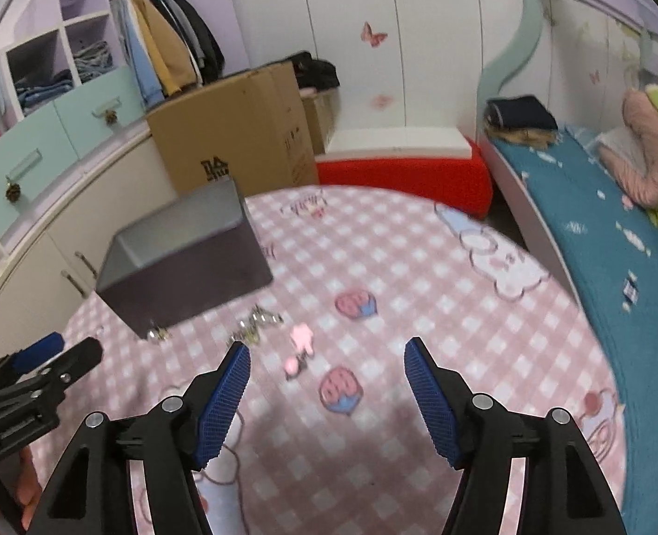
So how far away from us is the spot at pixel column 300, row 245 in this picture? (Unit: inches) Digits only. 10.6
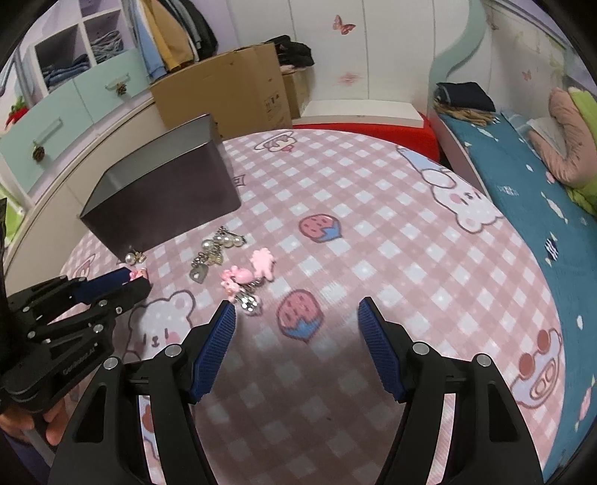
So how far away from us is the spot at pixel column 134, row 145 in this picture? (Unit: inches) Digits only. 26.2
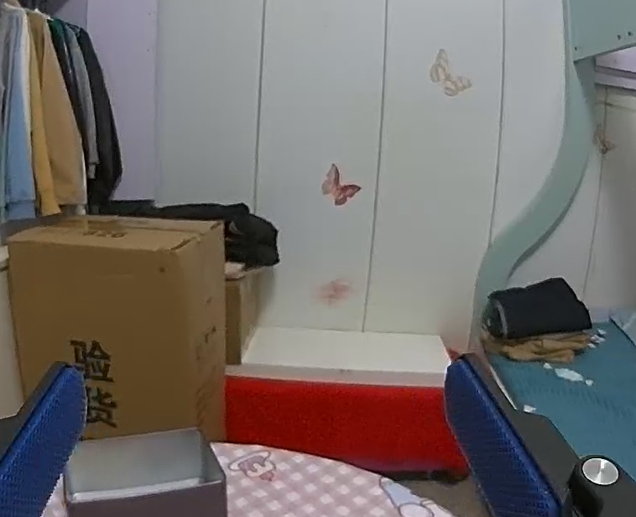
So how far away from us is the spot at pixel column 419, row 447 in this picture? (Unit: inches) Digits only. 58.7
